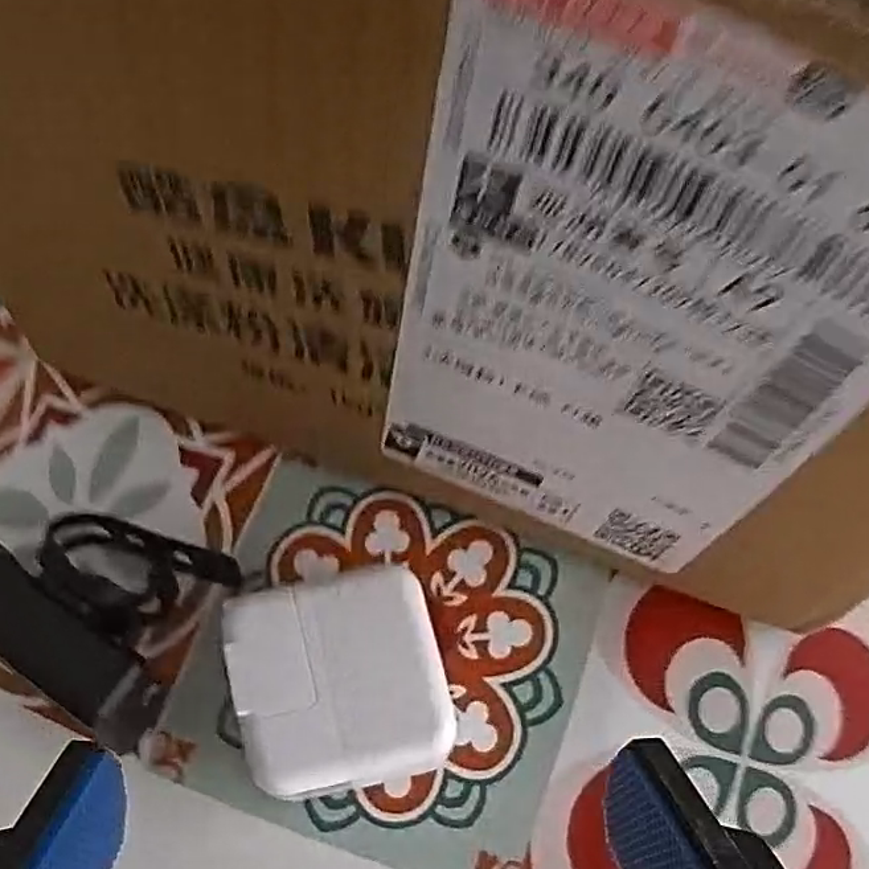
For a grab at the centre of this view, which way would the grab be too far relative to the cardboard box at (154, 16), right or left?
right
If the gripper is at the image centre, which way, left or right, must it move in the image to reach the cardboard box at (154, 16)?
left
